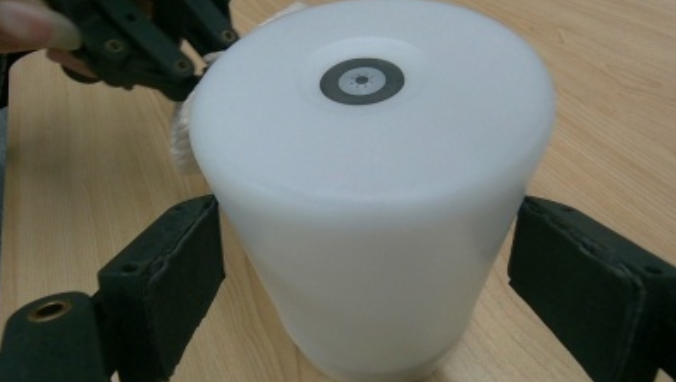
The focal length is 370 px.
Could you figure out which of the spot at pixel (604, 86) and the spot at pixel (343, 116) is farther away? The spot at pixel (604, 86)
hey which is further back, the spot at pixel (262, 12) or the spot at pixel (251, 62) The spot at pixel (262, 12)
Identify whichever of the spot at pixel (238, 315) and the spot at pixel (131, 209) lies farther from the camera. The spot at pixel (131, 209)
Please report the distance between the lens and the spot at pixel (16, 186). About 254 millimeters
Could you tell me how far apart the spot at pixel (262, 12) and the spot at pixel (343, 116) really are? About 366 millimeters
